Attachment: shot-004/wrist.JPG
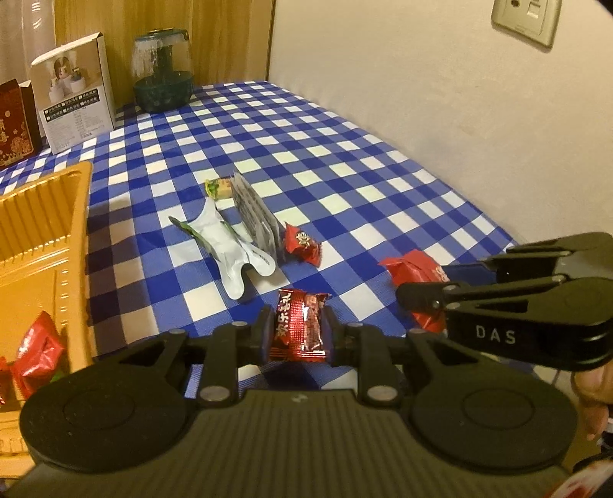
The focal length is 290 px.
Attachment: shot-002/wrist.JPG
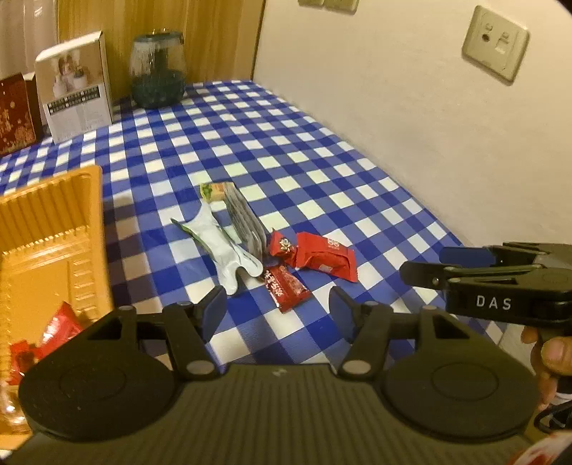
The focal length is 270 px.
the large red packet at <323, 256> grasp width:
3.5 cm.
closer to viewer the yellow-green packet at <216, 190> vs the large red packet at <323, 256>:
The large red packet.
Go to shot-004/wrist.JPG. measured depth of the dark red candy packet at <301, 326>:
15.1 cm.
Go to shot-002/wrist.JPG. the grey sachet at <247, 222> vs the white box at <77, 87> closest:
The grey sachet.
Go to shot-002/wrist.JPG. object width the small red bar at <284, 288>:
2.8 cm.
